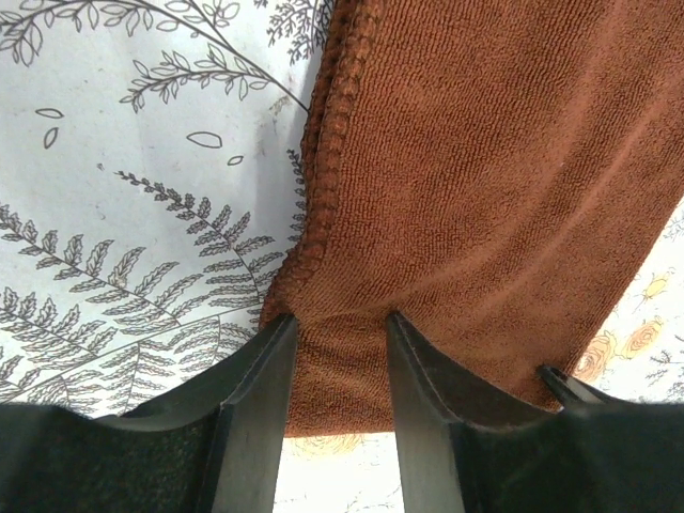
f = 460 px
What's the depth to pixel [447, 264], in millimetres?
150
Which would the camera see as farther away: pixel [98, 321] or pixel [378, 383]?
pixel [378, 383]
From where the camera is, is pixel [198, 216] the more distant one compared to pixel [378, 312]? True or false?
false
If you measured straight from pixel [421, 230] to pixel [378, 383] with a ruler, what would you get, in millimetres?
62
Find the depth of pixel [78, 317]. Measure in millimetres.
127
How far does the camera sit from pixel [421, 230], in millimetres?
141
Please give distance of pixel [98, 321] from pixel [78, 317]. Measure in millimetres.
5
